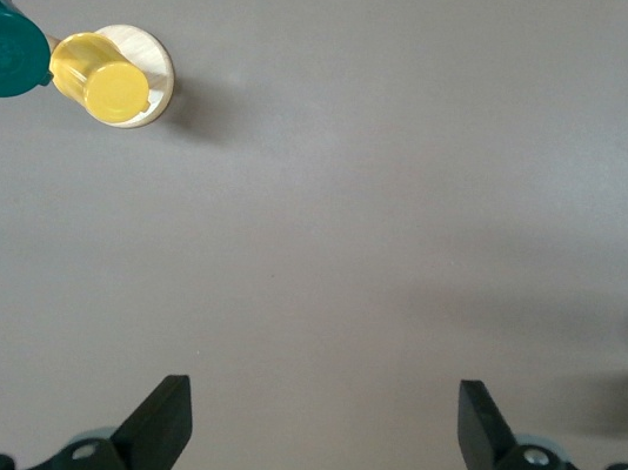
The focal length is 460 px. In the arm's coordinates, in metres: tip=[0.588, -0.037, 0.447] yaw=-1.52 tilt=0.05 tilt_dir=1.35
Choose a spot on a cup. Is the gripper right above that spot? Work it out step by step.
Cup: pixel (93, 74)
Going straight down, the gripper lands at: (362, 254)
Gap right in the image ≈ -0.253 m
Gap up in the image ≈ 0.199 m
Image right, in the arm's axes = (cos(yaw), sin(yaw)) = (cos(-1.52), sin(-1.52)) = (0.051, -0.999)
Image up, in the arm's axes = (-sin(yaw), cos(yaw)) = (0.999, 0.051)
Move = gap right · image right + gap up · image up = -0.253 · (0.051, -0.999) + 0.199 · (0.999, 0.051) = (0.186, 0.263) m
Target = tip + move = (0.588, -0.037) + (0.186, 0.263) = (0.774, 0.226) m
Distance to move = √(0.186² + 0.263²) = 0.322 m
Lined up (within 0.02 m)? 0.322 ≥ 0.02, so no
